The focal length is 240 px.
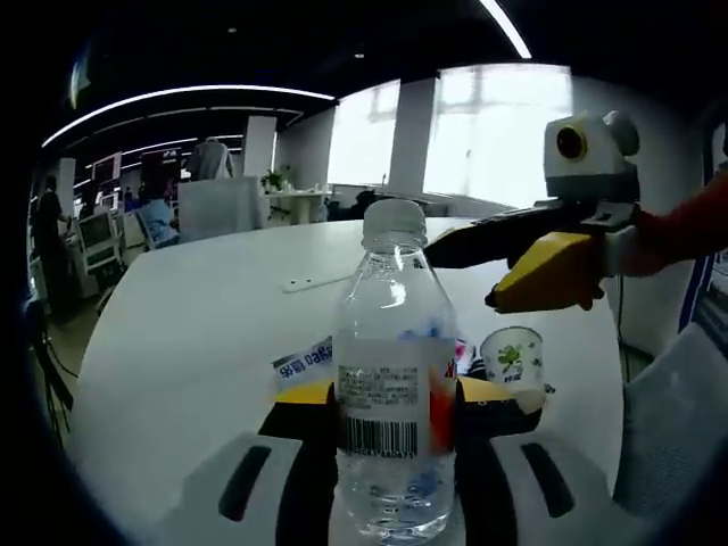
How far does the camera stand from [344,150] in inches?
147.34

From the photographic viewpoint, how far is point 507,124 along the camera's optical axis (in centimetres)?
193.9

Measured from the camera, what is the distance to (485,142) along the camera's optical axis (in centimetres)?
218.0

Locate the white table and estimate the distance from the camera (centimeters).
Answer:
[193,341], 25.1 centimeters

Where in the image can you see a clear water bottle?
(395, 375)

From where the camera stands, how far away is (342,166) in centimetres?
383.2

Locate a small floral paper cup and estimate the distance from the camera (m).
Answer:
(511, 360), 0.201 m

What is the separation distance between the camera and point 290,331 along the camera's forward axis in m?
0.319

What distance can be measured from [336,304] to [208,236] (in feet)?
3.039

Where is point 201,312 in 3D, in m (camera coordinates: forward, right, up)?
(0.317, -0.315, -0.054)

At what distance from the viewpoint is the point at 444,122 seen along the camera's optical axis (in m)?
2.446

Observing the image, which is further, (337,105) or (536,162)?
(337,105)

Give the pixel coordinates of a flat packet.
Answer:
[305, 363]

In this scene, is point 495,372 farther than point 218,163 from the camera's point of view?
No

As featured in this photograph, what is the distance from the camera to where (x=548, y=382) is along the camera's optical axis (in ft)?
0.822

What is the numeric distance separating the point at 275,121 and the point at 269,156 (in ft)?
2.983

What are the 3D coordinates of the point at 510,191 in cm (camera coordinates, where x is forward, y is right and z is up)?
(214.2, 127.4, 91.8)

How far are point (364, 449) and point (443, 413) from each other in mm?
33

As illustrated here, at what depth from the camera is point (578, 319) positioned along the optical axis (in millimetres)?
423

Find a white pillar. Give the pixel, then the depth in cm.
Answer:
(413,134), 271.2 cm

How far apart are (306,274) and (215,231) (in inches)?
31.20

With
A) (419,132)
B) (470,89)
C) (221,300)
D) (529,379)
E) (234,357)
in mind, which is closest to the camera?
(529,379)
